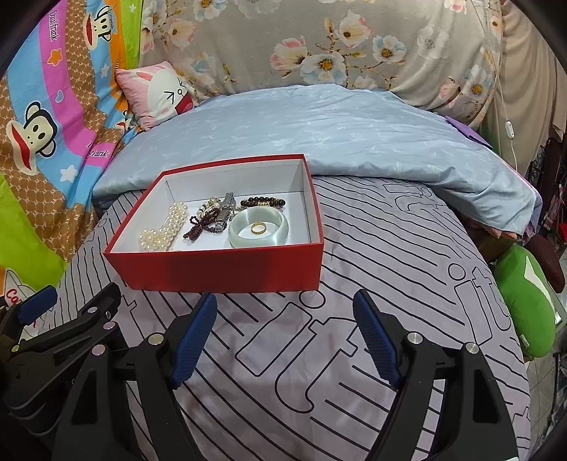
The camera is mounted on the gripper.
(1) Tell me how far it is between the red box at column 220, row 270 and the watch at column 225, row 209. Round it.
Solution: About 0.13 m
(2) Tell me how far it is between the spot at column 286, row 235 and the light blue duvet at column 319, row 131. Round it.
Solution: About 0.32 m
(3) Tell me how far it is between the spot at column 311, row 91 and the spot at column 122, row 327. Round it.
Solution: About 1.02 m
